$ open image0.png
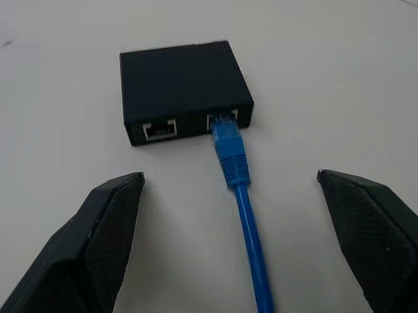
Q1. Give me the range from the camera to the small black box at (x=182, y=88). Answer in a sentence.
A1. The distance from the camera to the small black box at (x=182, y=88) comes out to 117 millimetres.

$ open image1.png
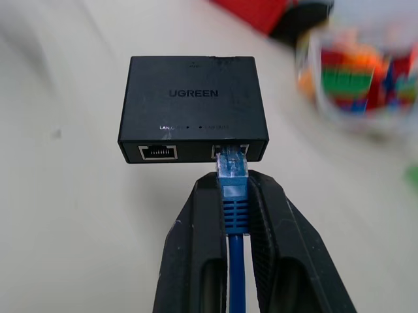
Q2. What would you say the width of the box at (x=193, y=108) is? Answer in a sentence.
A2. The box at (x=193, y=108) is approximately 56 millimetres in width.

